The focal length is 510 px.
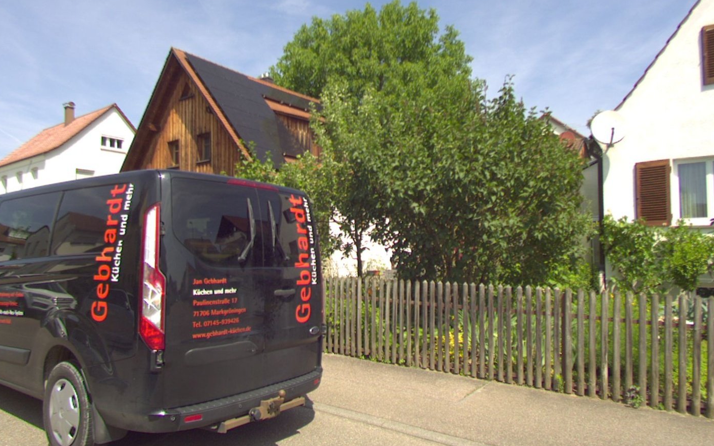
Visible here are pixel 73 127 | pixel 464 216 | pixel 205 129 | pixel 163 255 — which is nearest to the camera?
pixel 163 255

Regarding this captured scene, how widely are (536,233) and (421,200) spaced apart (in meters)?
1.62

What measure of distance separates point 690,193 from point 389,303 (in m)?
8.84

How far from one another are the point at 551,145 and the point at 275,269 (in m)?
3.98

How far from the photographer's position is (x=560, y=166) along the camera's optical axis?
6.03 m

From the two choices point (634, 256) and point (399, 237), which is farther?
point (634, 256)

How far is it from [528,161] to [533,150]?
5.5 inches

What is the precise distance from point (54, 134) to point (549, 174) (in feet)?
129

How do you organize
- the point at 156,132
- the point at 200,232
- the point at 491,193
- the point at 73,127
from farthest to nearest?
the point at 73,127
the point at 156,132
the point at 491,193
the point at 200,232

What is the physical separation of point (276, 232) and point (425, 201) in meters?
3.43

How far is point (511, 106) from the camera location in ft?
21.9

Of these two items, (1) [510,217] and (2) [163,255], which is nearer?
(2) [163,255]

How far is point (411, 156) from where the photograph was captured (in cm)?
686

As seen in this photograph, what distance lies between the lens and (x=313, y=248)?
410 cm

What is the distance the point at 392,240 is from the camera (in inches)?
290

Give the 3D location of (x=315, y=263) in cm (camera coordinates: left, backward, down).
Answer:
(34, -409, 32)

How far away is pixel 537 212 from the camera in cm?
678

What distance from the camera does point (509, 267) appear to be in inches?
318

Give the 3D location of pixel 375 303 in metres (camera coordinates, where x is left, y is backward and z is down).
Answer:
(-0.22, -6.30, 0.97)

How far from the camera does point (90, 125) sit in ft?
105

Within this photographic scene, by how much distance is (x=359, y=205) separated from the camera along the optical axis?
6.63 metres

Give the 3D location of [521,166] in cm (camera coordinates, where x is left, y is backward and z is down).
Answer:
(-191, -612, -64)
